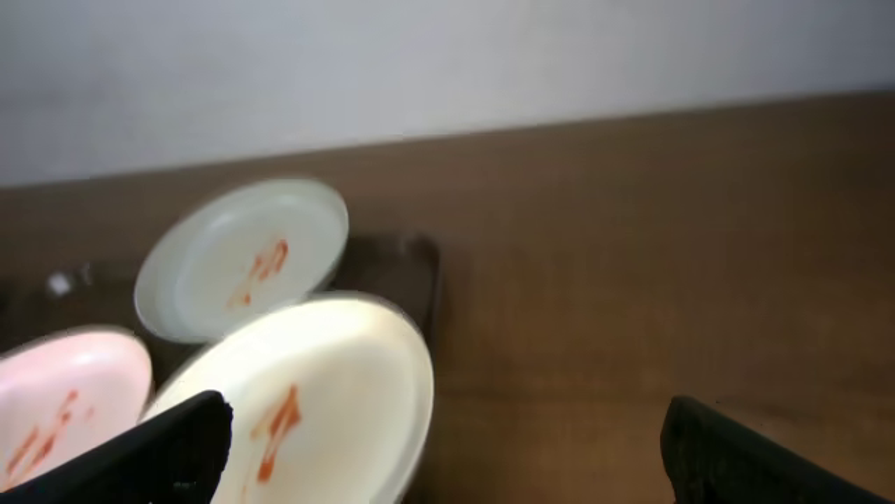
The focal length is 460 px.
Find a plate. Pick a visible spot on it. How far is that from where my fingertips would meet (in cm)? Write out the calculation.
Where the fingertips would meet: at (442, 417), depth: about 9.5 cm
Plate: at (238, 263), depth: about 40.5 cm
Ahead = object depth - fingertip depth = 40.5 - 9.5 = 31.0 cm
Right of the fingertips: about -18.3 cm
Down from the fingertips: about -2.3 cm
Straight-line distance = sqrt(ahead^2 + right^2 + down^2) = sqrt(31.0^2 + (-18.3)^2 + (-2.3)^2) = 36.1 cm
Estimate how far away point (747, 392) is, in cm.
24.4
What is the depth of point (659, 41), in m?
0.511
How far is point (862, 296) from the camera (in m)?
0.283
